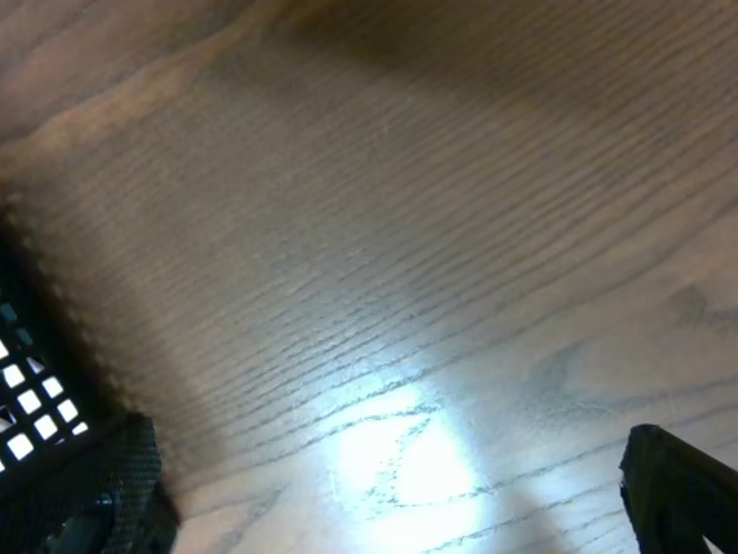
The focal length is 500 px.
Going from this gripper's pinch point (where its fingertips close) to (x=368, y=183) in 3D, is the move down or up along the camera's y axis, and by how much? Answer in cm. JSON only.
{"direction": "up", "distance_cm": 7.5}

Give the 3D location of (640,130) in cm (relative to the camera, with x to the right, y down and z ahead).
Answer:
(11.3, -6.1, 20.3)

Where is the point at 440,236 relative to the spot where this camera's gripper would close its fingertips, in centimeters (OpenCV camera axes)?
(2.8, -5.2, 12.3)

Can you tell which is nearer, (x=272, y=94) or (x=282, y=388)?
(x=272, y=94)

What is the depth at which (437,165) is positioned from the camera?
0.212 meters

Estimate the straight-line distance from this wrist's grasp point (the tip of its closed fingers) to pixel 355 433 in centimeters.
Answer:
15.1

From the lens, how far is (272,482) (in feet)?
0.816

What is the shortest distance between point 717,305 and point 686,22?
0.396 feet

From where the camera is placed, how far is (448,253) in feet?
0.719

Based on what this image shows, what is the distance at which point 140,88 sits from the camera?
0.698ft

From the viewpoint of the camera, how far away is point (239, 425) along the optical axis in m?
0.243

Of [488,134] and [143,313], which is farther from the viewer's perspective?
[143,313]

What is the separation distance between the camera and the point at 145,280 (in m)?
0.231

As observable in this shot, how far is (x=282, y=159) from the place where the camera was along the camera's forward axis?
0.215m

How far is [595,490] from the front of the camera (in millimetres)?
239

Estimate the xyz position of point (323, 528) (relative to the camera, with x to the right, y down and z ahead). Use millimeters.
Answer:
(-23, 127, 253)

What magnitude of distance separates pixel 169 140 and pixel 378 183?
9.2 centimetres

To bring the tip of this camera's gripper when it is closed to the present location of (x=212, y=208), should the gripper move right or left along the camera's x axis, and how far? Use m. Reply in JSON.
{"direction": "left", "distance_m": 0.072}

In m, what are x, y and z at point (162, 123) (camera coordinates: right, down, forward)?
(-0.088, -0.066, 0.215)

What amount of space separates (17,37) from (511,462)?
28.9 centimetres

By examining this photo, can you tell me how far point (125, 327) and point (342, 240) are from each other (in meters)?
0.110

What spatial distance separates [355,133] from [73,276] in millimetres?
145

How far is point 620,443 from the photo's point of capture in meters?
0.233

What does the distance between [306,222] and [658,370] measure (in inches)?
6.86

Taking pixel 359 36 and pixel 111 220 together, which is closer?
pixel 359 36
